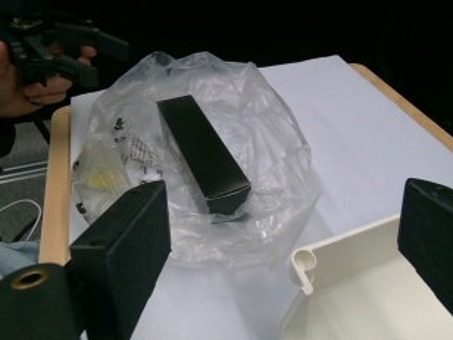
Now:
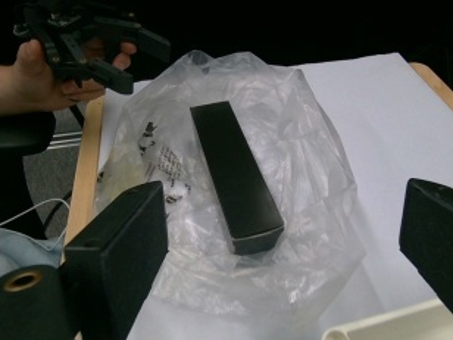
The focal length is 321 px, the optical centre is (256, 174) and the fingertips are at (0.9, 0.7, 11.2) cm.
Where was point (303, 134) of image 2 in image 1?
[260, 112]
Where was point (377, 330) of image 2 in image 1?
[337, 250]
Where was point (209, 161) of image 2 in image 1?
[180, 143]
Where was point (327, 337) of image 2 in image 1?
[296, 256]
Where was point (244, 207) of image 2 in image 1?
[214, 174]
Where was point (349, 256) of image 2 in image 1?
[309, 199]
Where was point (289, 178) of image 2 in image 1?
[252, 157]
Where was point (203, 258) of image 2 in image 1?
[181, 221]
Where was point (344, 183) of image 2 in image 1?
[299, 143]
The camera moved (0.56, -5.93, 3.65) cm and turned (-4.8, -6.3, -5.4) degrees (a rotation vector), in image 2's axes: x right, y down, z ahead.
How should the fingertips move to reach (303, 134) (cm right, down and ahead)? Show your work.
In image 1: (260, 112)
Lens distortion: small
Corrected for the turn = (260, 112) rotated by (4.8, 6.3, 5.4) degrees = (303, 85)
Parallax in y = 85 - 134 = -49 px
Pixels from centre = 85 - 174 = -89 px
Depth = (focal length * move down - pixels from centre * move ahead) / parallax = (321 * (-5.93) - (-89) * 3.65) / (-49) = (-1903.53 - (-324.85)) / (-49) = -1578.68 / (-49) = 32.2 cm
Right of the camera = (x - centre x) * depth / focal length = (303 - 256) * 32.2 / 321 = 4.7 cm
Down from the camera = (y - centre y) * depth / focal length = (134 - 174) * 32.2 / 321 = -4.0 cm
Offset = (right, down, depth) - fingertips = (4.7, -4.0, 32.2) - (0.9, 0.7, 11.2) = (3.8, -4.7, 21.0) cm
Would the fingertips close on that exact spot? no
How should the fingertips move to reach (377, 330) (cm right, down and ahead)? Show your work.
In image 1: (337, 250)
Lens distortion: small
Corrected for the turn = (337, 250) rotated by (4.8, 6.3, 5.4) degrees = (367, 233)
Parallax in y = 233 - 330 = -97 px
Pixels from centre = 233 - 174 = 59 px
Depth = (focal length * move down - pixels from centre * move ahead) / parallax = (321 * (-5.93) - 59 * 3.65) / (-97) = (-1903.53 - 215.35) / (-97) = -2118.88 / (-97) = 21.8 cm
Right of the camera = (x - centre x) * depth / focal length = (377 - 256) * 21.8 / 321 = 8.2 cm
Down from the camera = (y - centre y) * depth / focal length = (330 - 174) * 21.8 / 321 = 10.6 cm
Offset = (right, down, depth) - fingertips = (8.2, 10.6, 21.8) - (0.9, 0.7, 11.2) = (7.3, 9.9, 10.6) cm
Would the fingertips close on that exact spot? no
